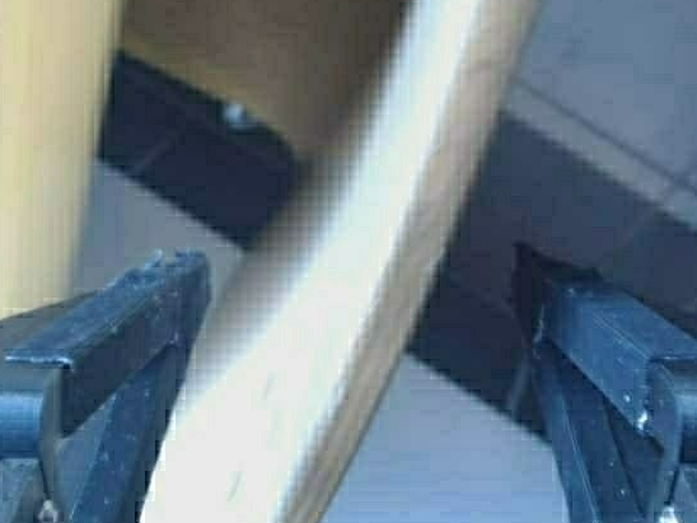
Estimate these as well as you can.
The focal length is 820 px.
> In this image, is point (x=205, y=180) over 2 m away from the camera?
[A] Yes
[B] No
B
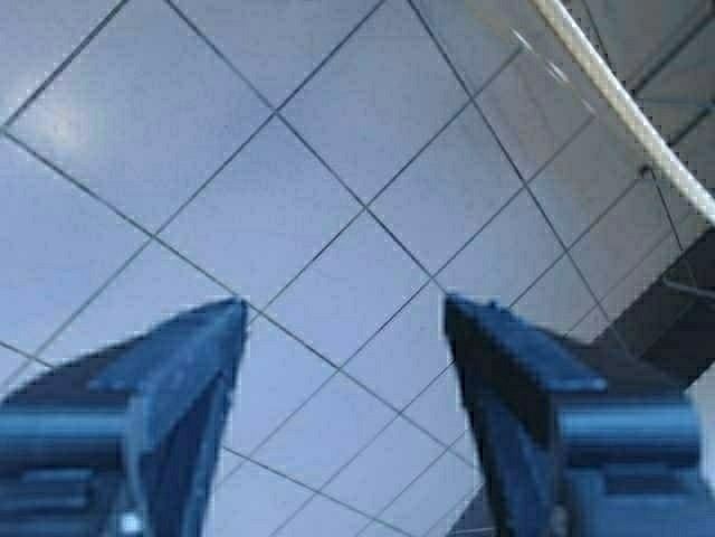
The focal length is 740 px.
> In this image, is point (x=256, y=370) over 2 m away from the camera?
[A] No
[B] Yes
A
